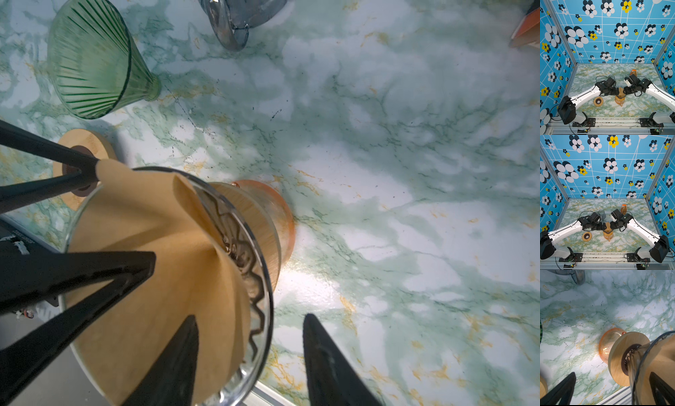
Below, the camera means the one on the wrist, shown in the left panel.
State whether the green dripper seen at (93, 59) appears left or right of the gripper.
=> left
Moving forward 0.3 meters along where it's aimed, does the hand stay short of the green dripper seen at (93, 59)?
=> no
